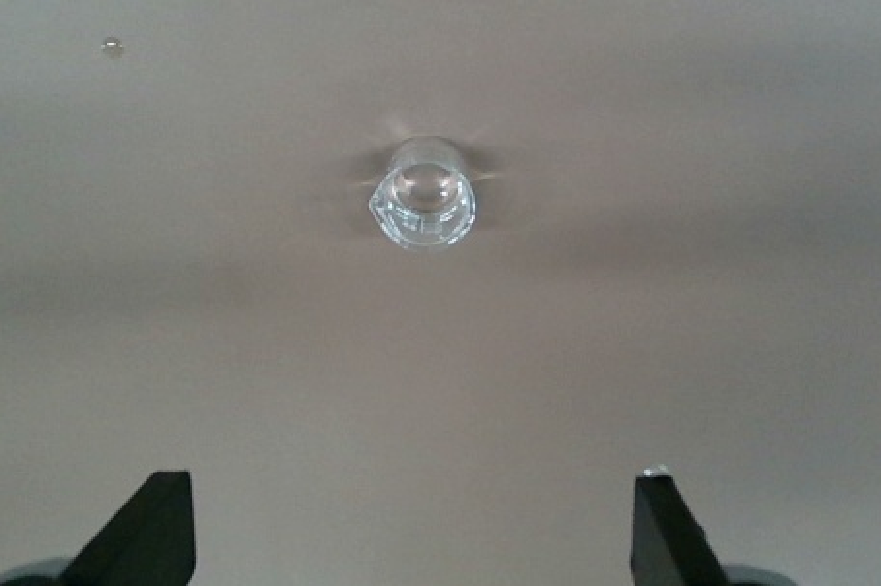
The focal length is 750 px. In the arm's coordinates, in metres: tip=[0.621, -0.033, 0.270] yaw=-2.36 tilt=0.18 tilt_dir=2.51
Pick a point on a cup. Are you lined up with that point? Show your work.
Cup: at (422, 193)
Going straight down, the gripper lands at: (430, 183)
Offset right in the image ≈ -0.005 m
Offset up in the image ≈ -0.006 m
Image right, in the arm's axes = (cos(yaw), sin(yaw)) = (cos(-2.36), sin(-2.36)) = (-0.710, -0.704)
Image up, in the arm's axes = (-sin(yaw), cos(yaw)) = (0.704, -0.710)
Move = offset right × image right + offset up × image up = -0.005 × (-0.710, -0.704) + (-0.006) × (0.704, -0.710) = (-0.001, 0.008) m
Target = tip + move = (0.621, -0.033) + (-0.001, 0.008) = (0.620, -0.025) m
Length of the move = √((-0.001)² + 0.008²) = 0.008 m
Lined up (within 0.02 m)? 0.008 < 0.02, so yes
